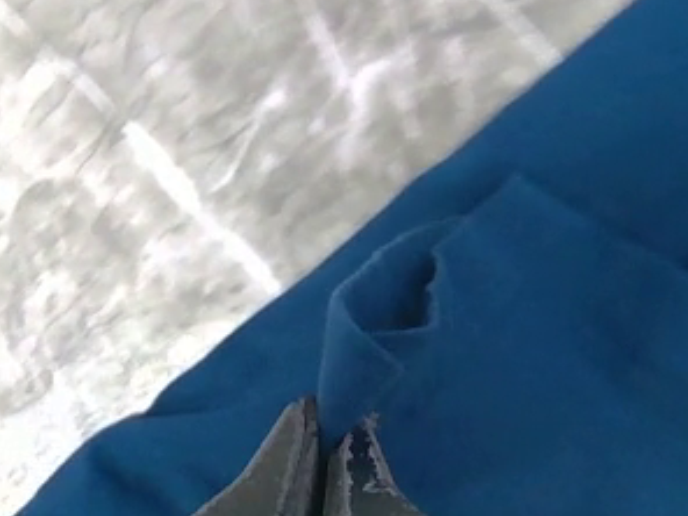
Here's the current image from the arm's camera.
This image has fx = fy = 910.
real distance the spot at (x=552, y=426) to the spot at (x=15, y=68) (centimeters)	19.0
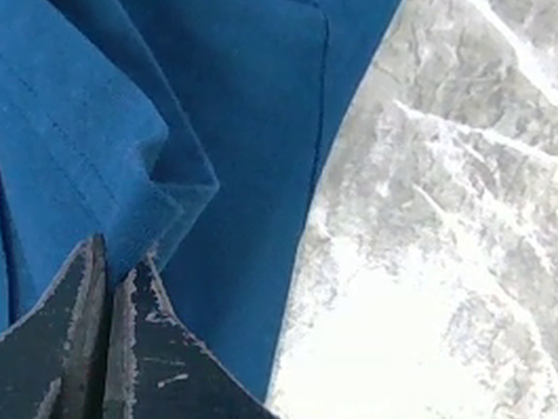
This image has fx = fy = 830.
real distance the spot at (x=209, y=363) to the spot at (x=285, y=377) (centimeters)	18.2
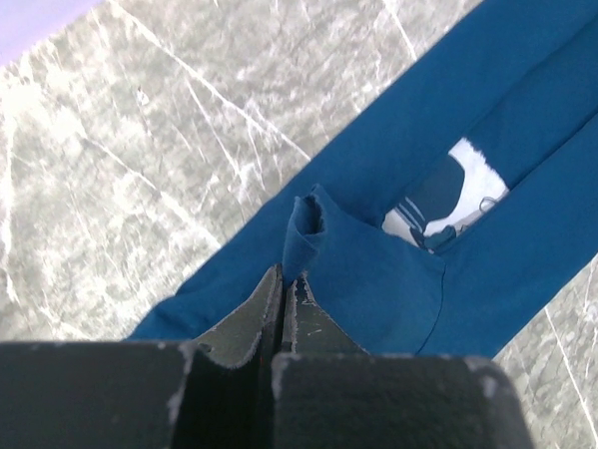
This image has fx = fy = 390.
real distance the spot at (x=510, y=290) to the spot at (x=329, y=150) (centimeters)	20.1
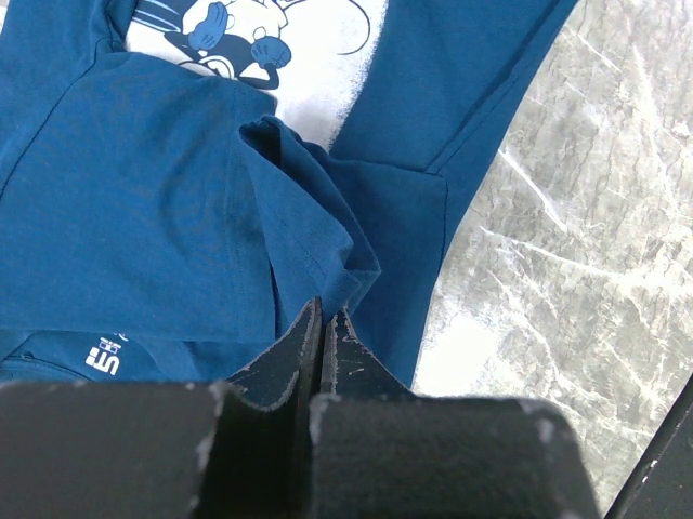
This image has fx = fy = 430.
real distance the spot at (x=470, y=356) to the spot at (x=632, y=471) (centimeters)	12.0
